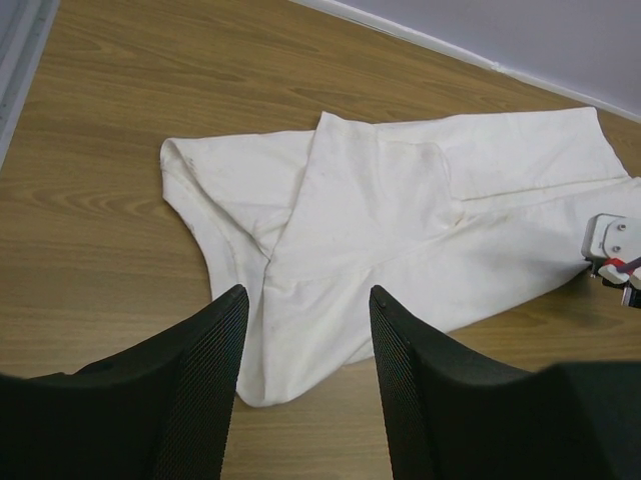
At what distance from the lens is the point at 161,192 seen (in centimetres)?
33.7

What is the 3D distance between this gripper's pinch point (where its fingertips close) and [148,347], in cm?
6.9

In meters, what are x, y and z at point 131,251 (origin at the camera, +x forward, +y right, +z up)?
(0.311, -0.152, -0.005)

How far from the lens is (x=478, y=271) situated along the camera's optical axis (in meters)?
0.418

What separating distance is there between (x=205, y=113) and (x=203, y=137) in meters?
0.029

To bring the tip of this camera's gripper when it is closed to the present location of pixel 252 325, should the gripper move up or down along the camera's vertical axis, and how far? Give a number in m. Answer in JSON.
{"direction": "down", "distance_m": 0.046}

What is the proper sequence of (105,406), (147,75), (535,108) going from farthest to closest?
(535,108) → (147,75) → (105,406)

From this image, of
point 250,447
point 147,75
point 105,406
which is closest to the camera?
point 105,406

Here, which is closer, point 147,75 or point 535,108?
point 147,75

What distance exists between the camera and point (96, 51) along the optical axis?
36.6cm

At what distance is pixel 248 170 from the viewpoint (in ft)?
1.205

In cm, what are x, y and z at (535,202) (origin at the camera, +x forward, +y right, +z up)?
(50.4, 27.5, 5.5)

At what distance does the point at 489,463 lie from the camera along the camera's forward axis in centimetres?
5.0

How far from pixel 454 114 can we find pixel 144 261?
1.392ft

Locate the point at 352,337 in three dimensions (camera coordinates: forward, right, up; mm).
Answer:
(342, 25, -81)

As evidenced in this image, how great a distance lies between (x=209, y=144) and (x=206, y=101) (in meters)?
0.056

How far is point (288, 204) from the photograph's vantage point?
36.9 centimetres

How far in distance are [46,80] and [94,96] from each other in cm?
3.9

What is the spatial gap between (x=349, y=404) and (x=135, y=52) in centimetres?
38.6

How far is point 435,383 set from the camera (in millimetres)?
62

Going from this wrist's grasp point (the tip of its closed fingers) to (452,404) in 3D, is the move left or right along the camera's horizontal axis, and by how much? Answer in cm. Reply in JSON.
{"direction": "right", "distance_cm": 2.4}

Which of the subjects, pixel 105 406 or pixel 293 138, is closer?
pixel 105 406

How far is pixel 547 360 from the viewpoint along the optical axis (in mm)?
422

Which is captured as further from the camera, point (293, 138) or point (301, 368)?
point (293, 138)

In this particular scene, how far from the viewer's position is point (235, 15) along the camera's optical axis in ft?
1.465

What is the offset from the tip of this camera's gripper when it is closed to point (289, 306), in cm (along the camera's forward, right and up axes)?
(17.9, -2.1, -3.3)

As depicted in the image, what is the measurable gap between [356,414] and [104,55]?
1.312 feet
